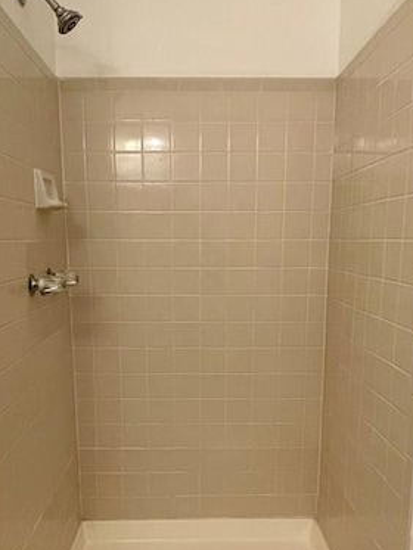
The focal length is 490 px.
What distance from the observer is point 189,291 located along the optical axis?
1856mm

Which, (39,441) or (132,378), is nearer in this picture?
(39,441)

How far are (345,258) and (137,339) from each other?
811 mm

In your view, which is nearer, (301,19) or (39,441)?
(39,441)

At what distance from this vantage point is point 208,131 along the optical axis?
183cm

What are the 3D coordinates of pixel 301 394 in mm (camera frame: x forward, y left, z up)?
(1880, -371, -486)

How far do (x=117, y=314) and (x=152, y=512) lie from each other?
82 centimetres

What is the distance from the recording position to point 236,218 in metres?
1.85

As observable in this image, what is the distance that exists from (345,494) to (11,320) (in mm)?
1171

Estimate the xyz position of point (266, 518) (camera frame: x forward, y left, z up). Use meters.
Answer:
(1.89, -0.24, -1.01)

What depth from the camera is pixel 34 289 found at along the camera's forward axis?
135 centimetres

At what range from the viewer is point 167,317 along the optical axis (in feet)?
6.10

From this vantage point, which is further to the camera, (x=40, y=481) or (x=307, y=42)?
(x=307, y=42)

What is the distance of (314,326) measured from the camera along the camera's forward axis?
1.87 meters

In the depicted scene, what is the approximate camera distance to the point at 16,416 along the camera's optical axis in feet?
3.96

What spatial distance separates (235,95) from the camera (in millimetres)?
1832

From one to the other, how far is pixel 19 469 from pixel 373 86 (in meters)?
1.41

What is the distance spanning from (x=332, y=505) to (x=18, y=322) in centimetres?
125

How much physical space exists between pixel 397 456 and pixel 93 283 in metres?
1.20

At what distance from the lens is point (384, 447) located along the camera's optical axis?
1.23 meters

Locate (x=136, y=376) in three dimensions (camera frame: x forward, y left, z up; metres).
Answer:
(1.87, 0.27, -0.41)
